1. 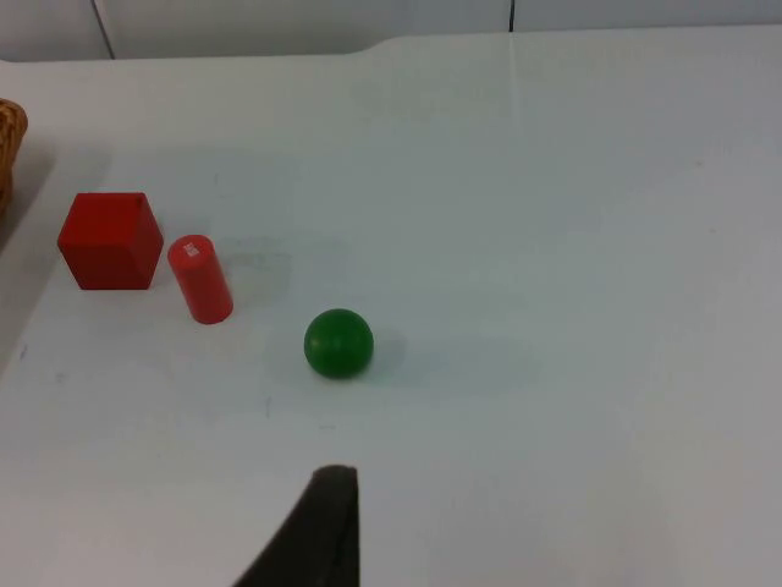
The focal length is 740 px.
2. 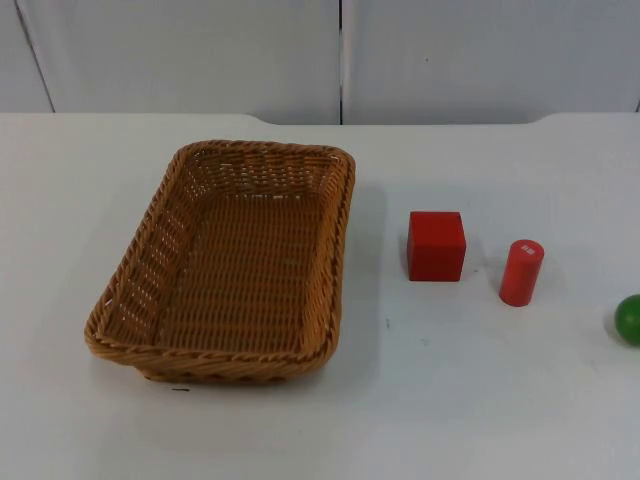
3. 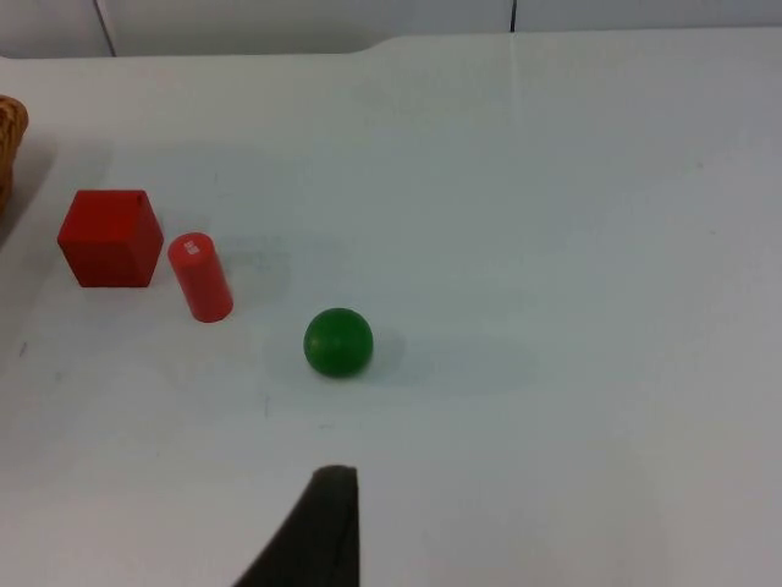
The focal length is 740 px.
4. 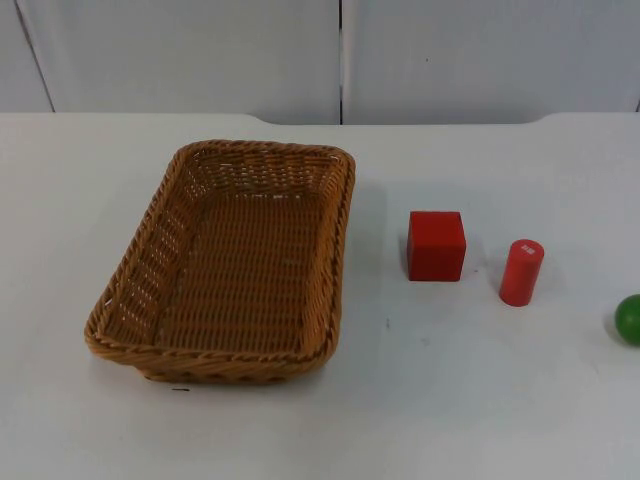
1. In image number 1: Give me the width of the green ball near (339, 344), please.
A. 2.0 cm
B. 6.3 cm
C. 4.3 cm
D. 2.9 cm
C
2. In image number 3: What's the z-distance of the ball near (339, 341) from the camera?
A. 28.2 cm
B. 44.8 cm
B
